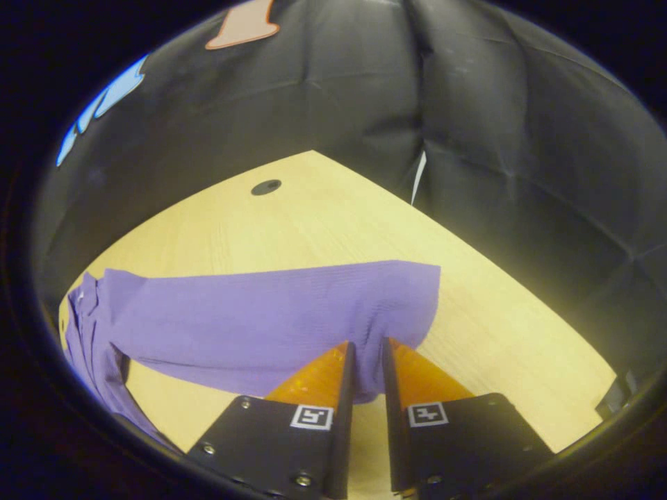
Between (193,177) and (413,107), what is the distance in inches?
21.48

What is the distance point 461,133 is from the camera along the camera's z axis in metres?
0.385

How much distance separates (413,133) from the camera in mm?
510

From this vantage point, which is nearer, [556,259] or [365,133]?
[556,259]

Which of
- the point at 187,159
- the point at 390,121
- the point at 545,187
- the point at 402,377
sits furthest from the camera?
the point at 390,121

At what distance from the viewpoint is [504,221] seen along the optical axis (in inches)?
15.85

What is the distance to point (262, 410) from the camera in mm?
60

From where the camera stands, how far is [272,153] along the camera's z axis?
0.461 meters

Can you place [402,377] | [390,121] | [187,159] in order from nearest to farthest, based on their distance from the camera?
[402,377] → [187,159] → [390,121]

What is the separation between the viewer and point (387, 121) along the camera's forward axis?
1.555 feet

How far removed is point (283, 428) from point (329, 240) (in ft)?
0.630

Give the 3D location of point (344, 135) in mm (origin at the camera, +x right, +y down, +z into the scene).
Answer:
(17, -311, 483)

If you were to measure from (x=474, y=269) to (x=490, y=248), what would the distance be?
375mm

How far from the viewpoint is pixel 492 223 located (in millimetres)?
431

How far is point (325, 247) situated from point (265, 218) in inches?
4.15

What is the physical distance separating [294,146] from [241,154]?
0.394 feet

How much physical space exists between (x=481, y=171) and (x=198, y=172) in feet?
2.001

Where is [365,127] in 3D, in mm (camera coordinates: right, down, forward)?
(65, -338, 477)

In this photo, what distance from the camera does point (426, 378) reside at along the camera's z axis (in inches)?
3.20

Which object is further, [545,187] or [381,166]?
[381,166]

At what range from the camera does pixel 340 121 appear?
17.79 inches

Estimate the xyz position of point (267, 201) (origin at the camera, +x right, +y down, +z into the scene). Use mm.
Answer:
(-96, -81, 314)

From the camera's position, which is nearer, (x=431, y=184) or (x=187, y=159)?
(x=187, y=159)
